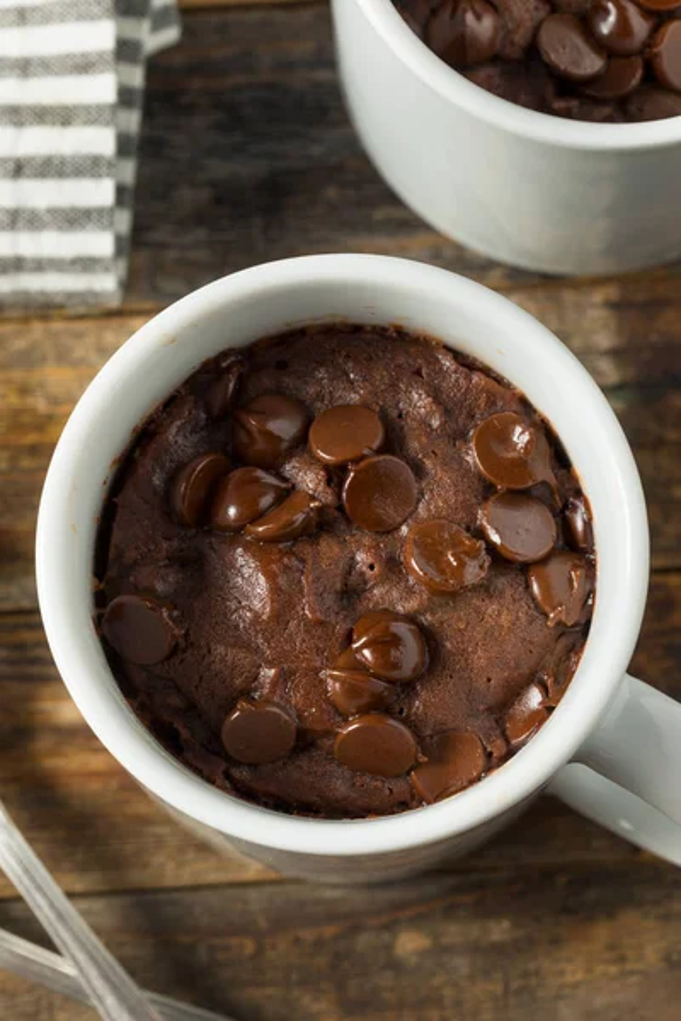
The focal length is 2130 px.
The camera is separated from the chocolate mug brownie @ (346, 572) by 31.1 centimetres.
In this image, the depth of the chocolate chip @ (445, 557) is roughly 30.7 centimetres.
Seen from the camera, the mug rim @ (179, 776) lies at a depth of 29.6 centimetres.
